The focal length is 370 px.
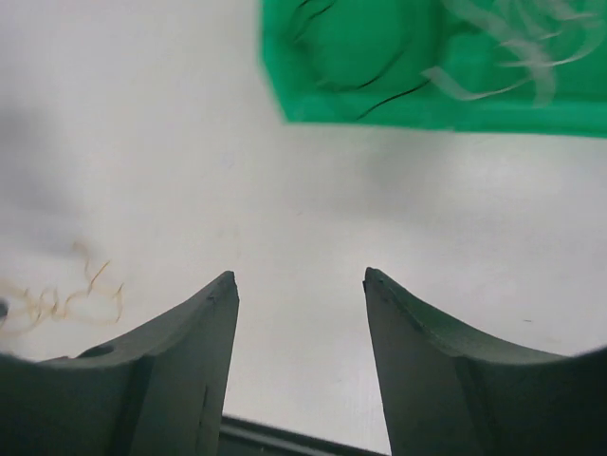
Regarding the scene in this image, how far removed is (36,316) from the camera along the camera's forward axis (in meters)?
0.493

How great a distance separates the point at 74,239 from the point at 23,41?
0.210 meters

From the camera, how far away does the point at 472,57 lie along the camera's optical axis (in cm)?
19.6

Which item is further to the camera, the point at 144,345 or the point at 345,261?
the point at 345,261

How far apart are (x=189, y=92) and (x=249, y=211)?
0.395ft

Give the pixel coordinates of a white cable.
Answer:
(455,84)

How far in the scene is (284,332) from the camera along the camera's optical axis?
0.383 meters

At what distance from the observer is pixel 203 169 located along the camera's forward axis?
0.354 metres

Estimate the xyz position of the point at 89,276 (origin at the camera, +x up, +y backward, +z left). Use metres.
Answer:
(-0.053, -0.442, 0.259)

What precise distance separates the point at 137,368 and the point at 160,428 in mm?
18

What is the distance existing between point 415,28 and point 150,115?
0.247 metres

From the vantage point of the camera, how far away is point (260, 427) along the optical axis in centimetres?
43.5

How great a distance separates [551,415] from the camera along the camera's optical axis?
4.3cm

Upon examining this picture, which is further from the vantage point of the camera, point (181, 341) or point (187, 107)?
point (187, 107)

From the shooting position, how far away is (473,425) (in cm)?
6.0

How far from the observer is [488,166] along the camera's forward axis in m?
0.281

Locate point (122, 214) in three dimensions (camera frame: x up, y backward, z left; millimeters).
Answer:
(21, -398, 197)
